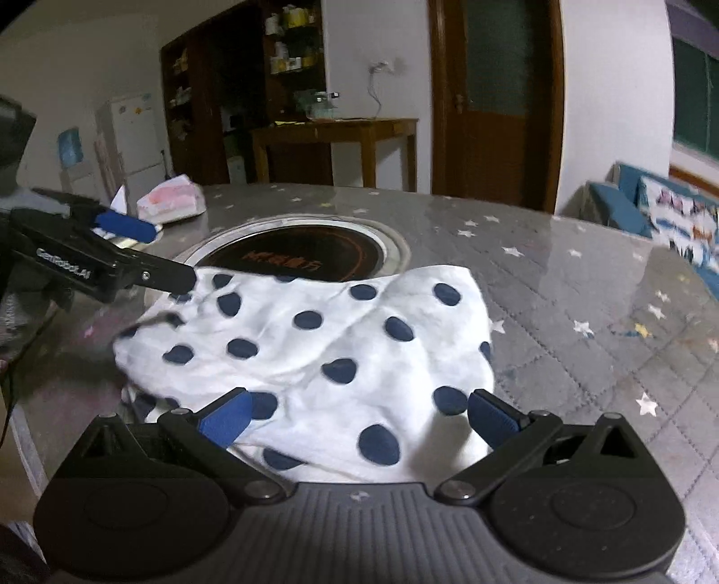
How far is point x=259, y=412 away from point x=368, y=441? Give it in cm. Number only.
6.0
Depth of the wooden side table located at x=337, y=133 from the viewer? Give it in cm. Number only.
147.8
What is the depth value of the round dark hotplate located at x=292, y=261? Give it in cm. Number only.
38.4
